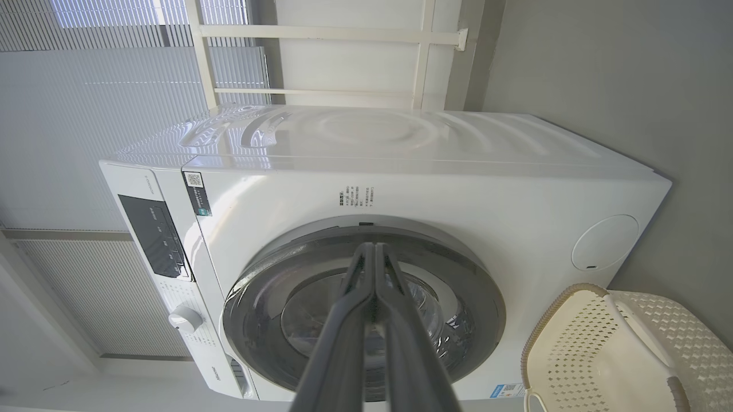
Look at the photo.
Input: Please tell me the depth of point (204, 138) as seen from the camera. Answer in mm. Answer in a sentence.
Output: Its depth is about 441 millimetres.
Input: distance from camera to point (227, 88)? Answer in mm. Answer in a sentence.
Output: The depth is 1047 millimetres.
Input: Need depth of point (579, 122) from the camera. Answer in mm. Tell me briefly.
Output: Estimated at 560 millimetres.
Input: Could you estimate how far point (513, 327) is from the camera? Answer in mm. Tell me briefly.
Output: Around 499 millimetres.
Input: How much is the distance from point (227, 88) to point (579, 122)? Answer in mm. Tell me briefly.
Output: Roughly 1117 millimetres in a straight line.
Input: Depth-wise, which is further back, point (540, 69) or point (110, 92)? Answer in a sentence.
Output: Point (110, 92) is deeper.
